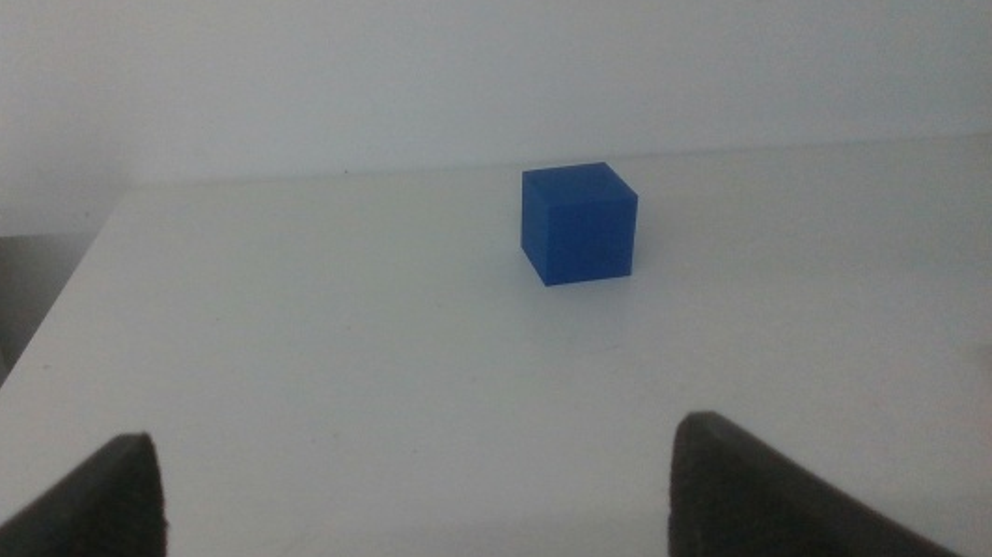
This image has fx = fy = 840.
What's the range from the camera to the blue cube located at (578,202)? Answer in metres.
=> Depth: 0.459 metres.
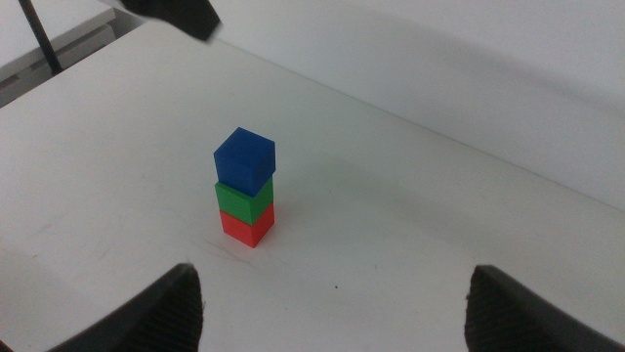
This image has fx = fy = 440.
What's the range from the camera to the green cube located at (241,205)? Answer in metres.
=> Depth: 0.522 metres.
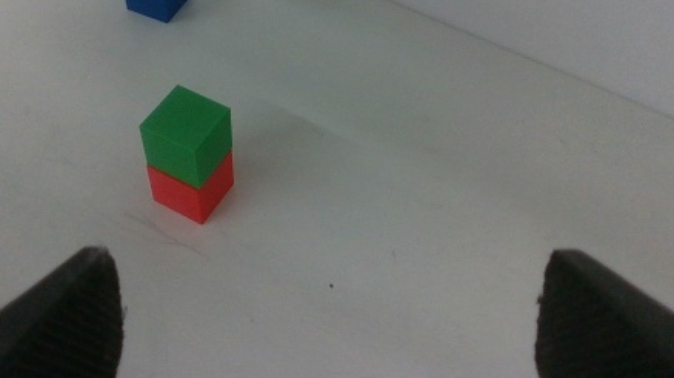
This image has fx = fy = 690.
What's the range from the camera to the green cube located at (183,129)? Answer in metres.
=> Depth: 0.519 metres.
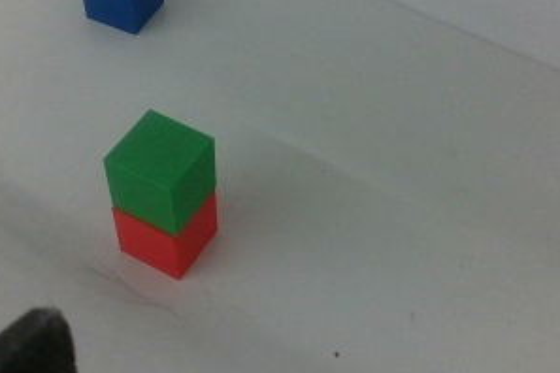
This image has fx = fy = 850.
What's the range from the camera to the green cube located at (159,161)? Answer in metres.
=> Depth: 0.522 metres.
